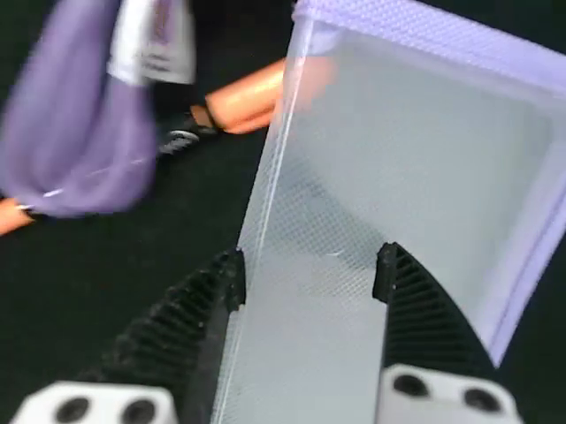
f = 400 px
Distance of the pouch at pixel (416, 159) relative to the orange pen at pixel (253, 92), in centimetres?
Roughly 6.5 centimetres.
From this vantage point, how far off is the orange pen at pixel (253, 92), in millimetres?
I'd say 144 millimetres.
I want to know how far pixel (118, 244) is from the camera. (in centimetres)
Pixel (118, 244) sits about 16.5 centimetres away.
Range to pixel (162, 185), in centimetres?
It's roughly 15.9 centimetres from the lens.
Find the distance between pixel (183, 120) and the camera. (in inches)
It's roughly 5.9 inches from the lens.
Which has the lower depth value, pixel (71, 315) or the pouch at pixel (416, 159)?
The pouch at pixel (416, 159) sits closer.
